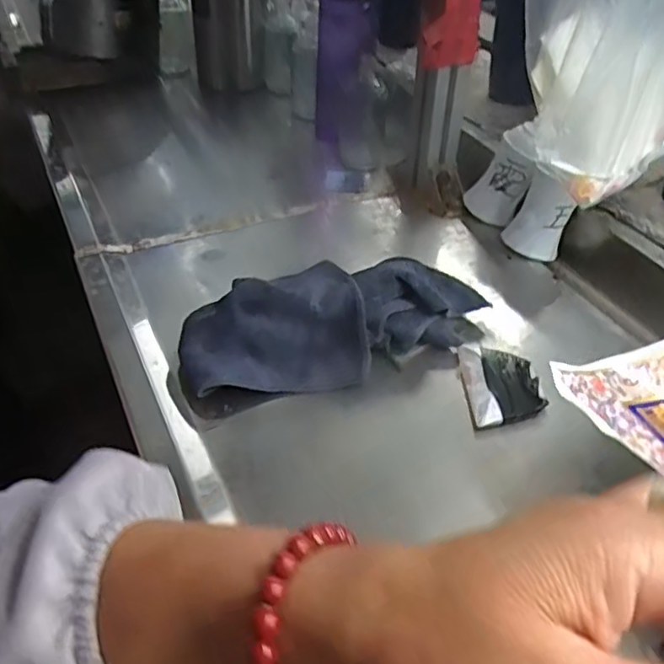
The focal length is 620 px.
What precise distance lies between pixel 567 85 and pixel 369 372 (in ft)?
0.80

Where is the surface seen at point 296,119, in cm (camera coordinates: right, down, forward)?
(-5.1, -30.3, 88.4)

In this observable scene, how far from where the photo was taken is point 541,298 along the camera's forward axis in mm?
612

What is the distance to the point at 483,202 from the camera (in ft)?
2.24

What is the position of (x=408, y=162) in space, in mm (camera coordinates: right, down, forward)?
(91, -203, 741)

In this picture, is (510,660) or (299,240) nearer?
(510,660)

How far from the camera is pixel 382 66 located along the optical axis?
82.1cm

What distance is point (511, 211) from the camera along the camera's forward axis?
66.8 cm

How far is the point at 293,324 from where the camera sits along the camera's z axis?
0.49m

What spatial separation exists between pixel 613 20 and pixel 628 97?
4.8 cm

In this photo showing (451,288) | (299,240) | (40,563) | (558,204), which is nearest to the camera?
(40,563)

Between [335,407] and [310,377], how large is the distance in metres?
0.03

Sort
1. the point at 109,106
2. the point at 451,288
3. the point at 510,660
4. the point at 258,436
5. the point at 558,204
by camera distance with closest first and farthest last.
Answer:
1. the point at 510,660
2. the point at 258,436
3. the point at 451,288
4. the point at 558,204
5. the point at 109,106

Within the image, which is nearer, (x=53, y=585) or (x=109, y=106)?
(x=53, y=585)

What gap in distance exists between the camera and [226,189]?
3.526ft

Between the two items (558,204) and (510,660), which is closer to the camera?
(510,660)

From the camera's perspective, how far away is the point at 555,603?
141mm

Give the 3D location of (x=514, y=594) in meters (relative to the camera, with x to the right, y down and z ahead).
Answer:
(0.042, 0.061, 0.144)

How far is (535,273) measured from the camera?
2.063ft

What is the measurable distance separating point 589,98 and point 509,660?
1.106ft

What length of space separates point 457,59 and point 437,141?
8.4 centimetres

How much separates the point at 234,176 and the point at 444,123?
0.47 meters

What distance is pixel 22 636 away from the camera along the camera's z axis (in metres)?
0.20
